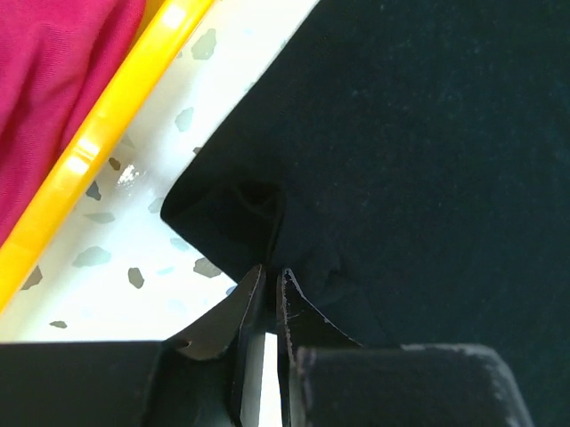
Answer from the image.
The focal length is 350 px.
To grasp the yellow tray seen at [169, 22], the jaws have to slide left.
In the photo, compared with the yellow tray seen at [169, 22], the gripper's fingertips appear lower.
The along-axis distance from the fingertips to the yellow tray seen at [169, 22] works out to 4.3cm.
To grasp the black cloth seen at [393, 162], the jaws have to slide right.
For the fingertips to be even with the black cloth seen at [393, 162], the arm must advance 8.7cm.
